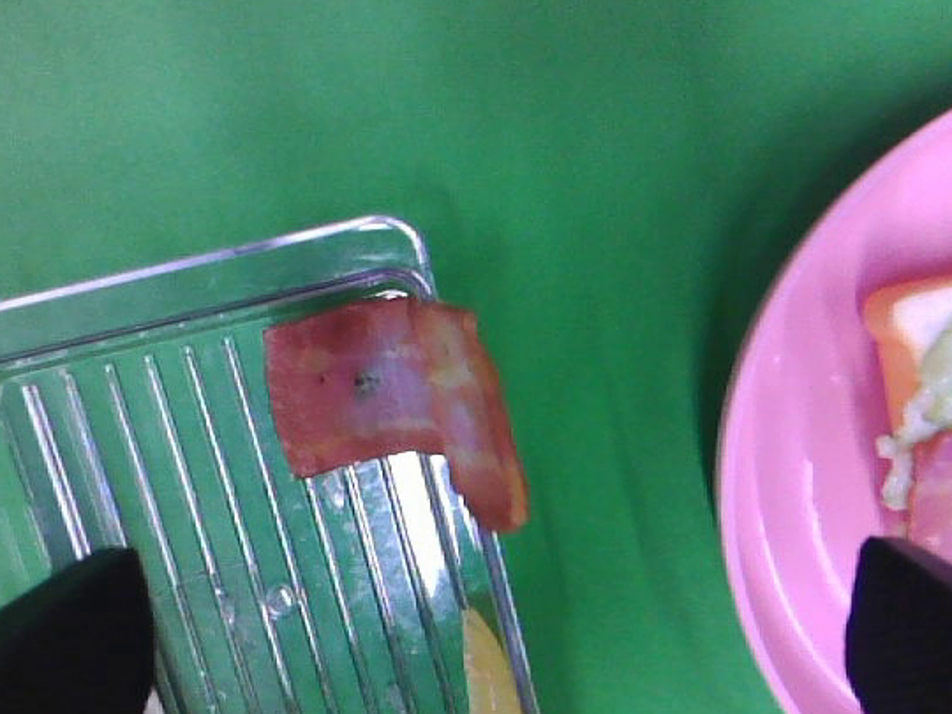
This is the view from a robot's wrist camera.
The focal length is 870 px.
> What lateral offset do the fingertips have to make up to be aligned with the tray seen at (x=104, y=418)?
Should be 10.6cm to the left.
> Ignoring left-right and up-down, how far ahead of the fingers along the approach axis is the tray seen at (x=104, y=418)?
It's 11.9cm.
